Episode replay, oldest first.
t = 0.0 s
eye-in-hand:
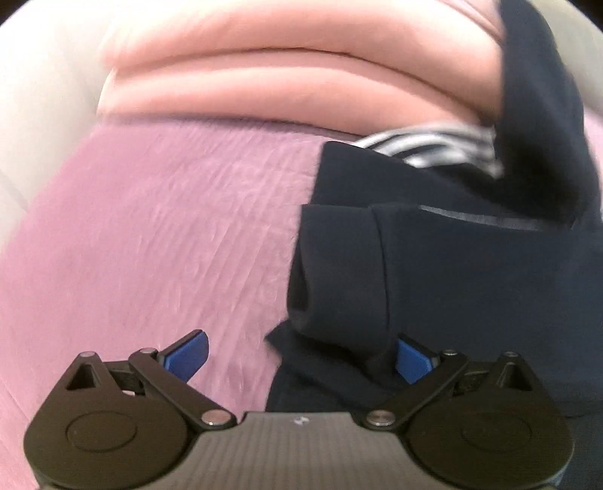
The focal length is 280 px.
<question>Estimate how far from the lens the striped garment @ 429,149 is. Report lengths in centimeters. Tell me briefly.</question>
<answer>That's 25.8 centimeters.</answer>
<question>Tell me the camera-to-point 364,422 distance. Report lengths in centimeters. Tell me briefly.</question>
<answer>Looks like 6.1 centimeters.</answer>
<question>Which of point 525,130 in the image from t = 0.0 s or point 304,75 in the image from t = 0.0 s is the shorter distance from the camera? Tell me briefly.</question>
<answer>Point 525,130 in the image from t = 0.0 s is in front.</answer>
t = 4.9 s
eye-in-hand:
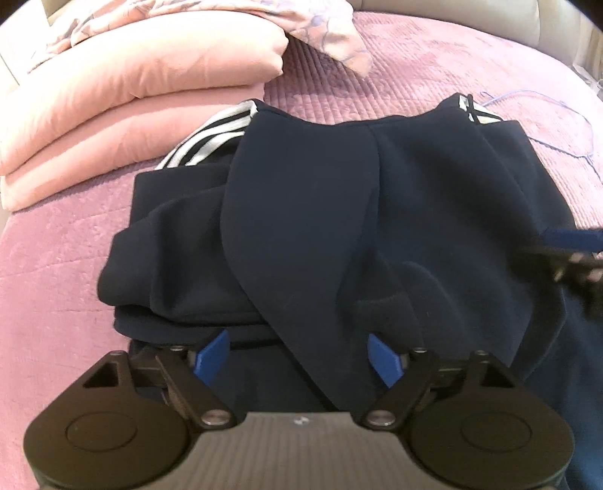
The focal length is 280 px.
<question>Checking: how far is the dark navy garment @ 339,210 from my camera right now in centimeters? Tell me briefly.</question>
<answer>21.0 centimeters.</answer>
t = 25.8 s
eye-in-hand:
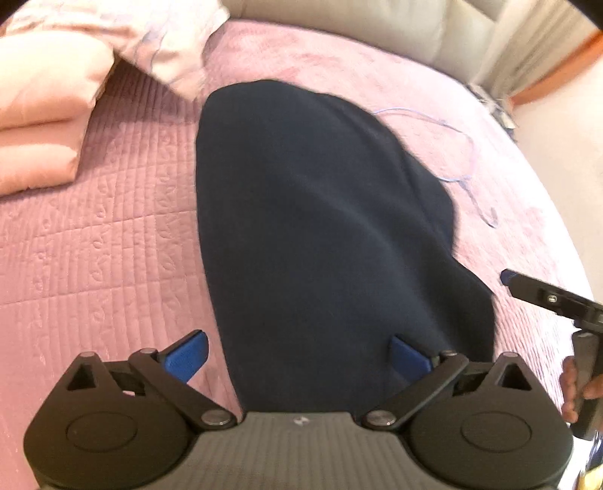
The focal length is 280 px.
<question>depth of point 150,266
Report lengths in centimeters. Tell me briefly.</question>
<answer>It's roughly 20.9 centimeters from the lens.</answer>
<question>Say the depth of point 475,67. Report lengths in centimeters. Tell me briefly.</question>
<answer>Estimated at 75.6 centimeters.</answer>
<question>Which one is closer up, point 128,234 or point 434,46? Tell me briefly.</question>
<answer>That would be point 128,234.</answer>
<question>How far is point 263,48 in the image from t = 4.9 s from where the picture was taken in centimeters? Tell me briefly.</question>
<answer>Roughly 23.3 centimeters from the viewpoint.</answer>
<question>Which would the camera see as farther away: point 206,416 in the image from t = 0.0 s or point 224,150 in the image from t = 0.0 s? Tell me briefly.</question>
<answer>Looks like point 224,150 in the image from t = 0.0 s.</answer>
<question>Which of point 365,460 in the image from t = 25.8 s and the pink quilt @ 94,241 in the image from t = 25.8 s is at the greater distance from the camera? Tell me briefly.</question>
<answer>The pink quilt @ 94,241 in the image from t = 25.8 s lies farther out.</answer>
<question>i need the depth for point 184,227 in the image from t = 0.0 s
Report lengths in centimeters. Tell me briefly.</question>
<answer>I'd say 26.3 centimeters.</answer>
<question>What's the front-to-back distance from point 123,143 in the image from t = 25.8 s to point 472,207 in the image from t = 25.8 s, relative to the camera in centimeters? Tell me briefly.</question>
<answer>Approximately 14.3 centimeters.</answer>
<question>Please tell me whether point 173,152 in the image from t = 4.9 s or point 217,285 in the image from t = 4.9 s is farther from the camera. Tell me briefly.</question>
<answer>I'd go with point 173,152 in the image from t = 4.9 s.</answer>
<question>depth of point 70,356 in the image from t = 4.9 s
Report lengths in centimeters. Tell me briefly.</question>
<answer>I'd estimate 21.8 centimeters.</answer>
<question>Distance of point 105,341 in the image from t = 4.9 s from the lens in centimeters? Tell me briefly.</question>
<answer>That's 22.3 centimeters.</answer>
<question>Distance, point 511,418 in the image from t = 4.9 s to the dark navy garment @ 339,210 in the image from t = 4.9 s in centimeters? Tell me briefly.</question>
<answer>approx 18.2 centimeters</answer>
